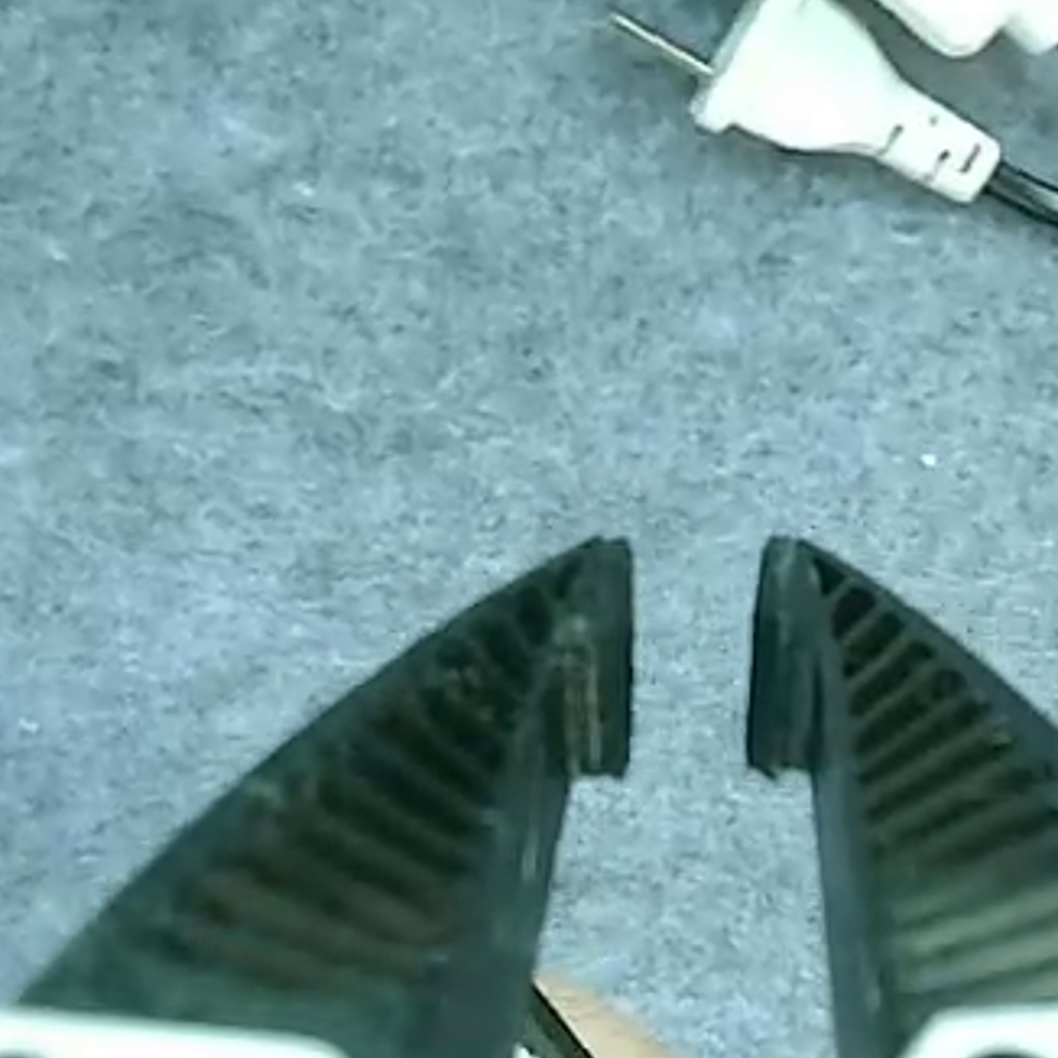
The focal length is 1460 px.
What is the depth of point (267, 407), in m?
0.205
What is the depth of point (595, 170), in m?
0.196
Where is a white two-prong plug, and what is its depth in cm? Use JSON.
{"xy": [796, 76], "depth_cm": 18.2}
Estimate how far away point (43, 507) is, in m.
0.208
